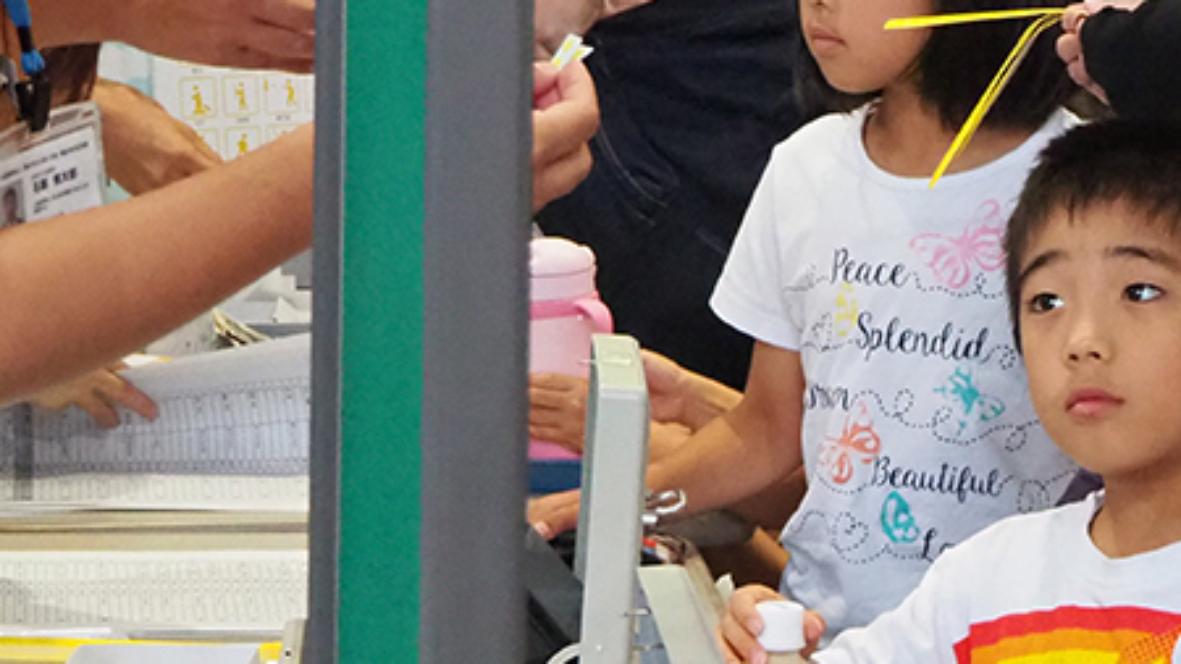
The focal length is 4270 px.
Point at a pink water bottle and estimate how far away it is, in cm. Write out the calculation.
Pixel: (560, 332)
Endpoints: (552, 489), (562, 237)
Size in pixels = √((562 - 552)² + (489 - 237)²) = 252 px
Actual size ≈ 16.7 cm
Depth = focal length × actual size / size in pixels = 4270 × 16.7 / 252 = 283.0 cm
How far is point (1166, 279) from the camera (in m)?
2.39
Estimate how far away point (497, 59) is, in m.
1.26
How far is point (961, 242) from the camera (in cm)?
271.5
